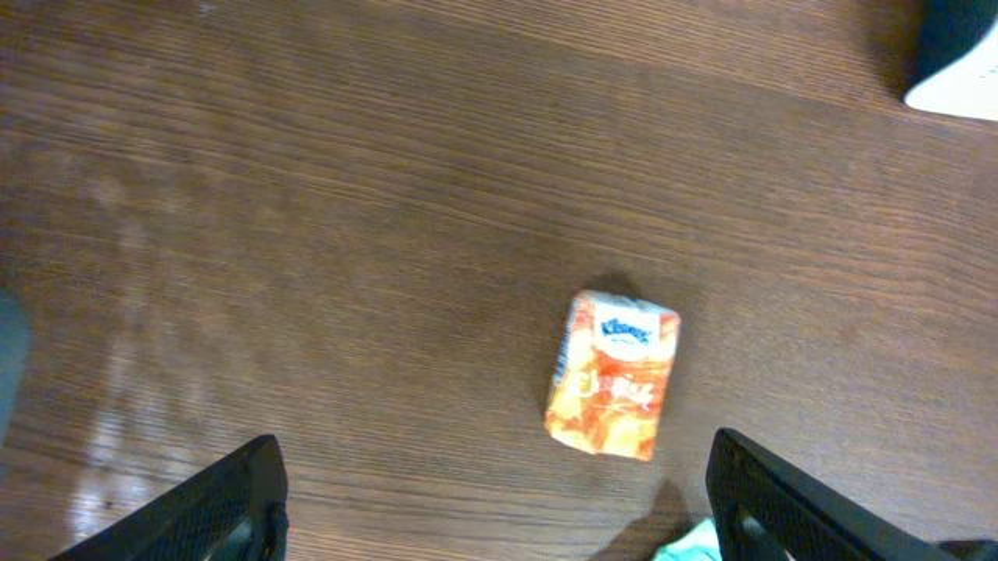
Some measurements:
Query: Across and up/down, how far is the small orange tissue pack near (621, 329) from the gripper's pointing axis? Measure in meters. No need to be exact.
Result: 0.06 meters right, then 0.06 meters down
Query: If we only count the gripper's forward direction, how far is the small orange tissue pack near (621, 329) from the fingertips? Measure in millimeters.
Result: 143 millimeters
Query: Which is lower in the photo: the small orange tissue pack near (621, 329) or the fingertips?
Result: the fingertips
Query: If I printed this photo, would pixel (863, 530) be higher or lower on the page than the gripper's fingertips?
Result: lower
